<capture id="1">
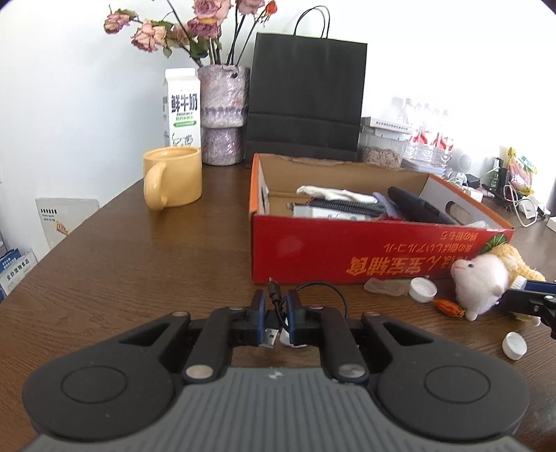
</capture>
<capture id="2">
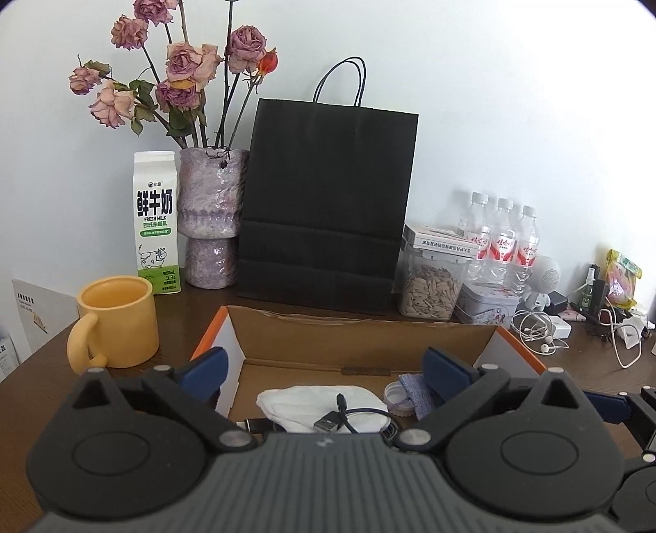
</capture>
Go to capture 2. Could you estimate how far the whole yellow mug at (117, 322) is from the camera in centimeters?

The whole yellow mug at (117, 322) sits about 25.8 centimetres away.

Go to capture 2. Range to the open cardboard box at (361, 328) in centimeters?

I'd say 32.3 centimetres.

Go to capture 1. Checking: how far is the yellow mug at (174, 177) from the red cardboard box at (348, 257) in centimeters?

Looks like 26.9 centimetres.

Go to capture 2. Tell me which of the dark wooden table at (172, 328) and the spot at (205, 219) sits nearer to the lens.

I'd say the dark wooden table at (172, 328).

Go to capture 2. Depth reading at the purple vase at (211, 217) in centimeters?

45.9 centimetres from the camera.

